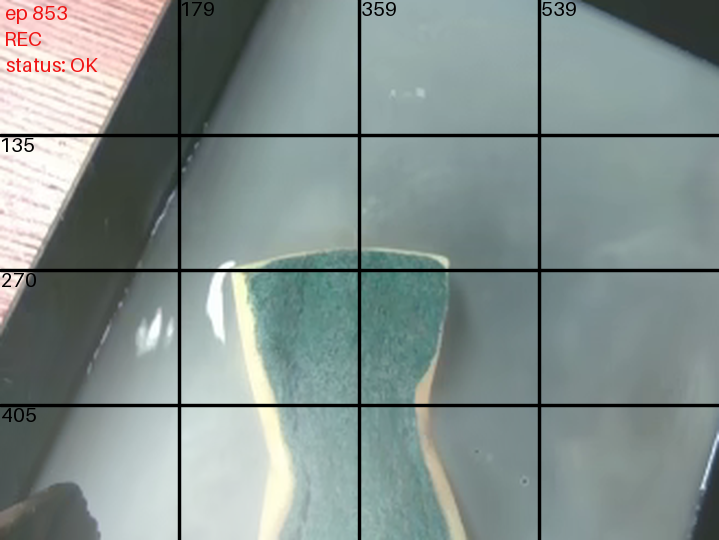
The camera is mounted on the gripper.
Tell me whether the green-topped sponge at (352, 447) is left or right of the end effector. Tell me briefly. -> Left, judging by the image.
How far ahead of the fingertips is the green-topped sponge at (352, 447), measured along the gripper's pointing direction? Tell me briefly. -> 2.3 inches more.
